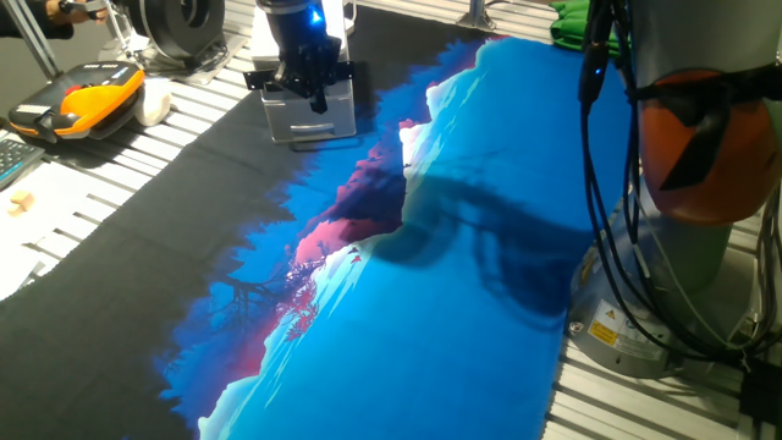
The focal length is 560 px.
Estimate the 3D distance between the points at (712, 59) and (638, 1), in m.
0.083
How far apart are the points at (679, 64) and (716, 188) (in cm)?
11.1
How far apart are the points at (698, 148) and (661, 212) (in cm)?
7.6
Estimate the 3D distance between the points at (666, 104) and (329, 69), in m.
0.470
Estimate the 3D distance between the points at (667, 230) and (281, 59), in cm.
50.9
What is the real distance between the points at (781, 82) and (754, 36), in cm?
4.5
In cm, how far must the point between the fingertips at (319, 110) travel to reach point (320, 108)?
1.7
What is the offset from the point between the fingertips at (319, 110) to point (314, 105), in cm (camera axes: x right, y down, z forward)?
-0.4, -0.3, -2.3
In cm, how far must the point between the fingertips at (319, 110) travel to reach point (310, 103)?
2.9
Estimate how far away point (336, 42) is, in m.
0.792
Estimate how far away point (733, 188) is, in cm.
47.7
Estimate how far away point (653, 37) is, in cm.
48.3
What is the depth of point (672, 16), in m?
0.461
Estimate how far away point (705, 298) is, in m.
0.651
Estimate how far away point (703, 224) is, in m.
0.506
